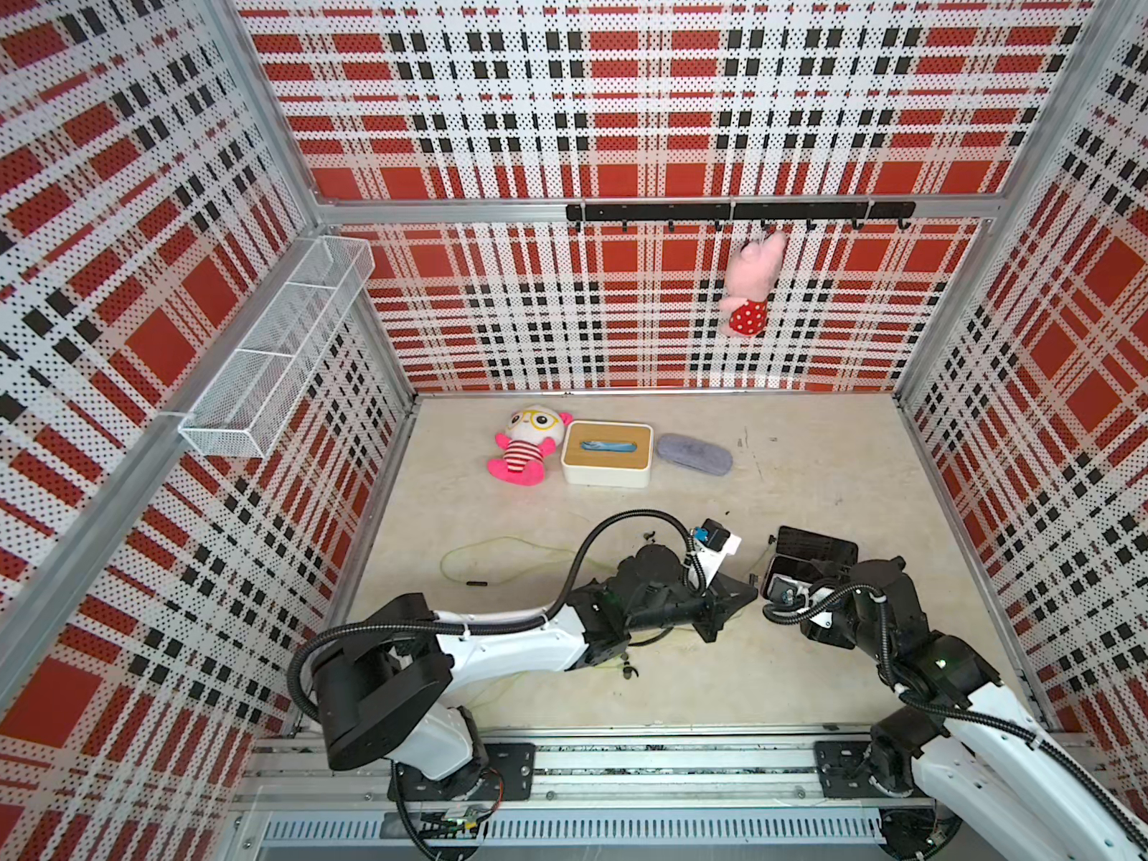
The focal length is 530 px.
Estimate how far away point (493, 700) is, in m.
0.820
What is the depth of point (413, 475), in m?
1.098
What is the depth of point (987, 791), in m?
0.569
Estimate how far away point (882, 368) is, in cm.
122.1
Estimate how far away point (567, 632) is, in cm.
56.7
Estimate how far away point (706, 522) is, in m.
0.684
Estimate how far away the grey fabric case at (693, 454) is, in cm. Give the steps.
Endpoints: (656, 444), (730, 465)
Actual size ≈ 15.8 cm
Size in the image = √((730 - 656)² + (465 - 444)²) = 77 px
Distance = focal length × actual size / size in the image = 530 × 15.8 / 77 = 108.8 cm
